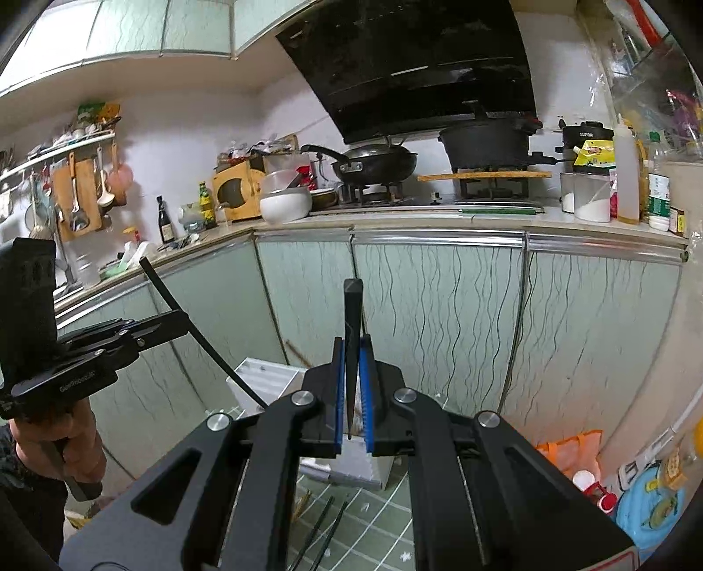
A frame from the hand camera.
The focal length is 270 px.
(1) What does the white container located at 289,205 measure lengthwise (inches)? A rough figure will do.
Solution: 7 in
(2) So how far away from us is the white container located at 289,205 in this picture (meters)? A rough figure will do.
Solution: 0.86 m
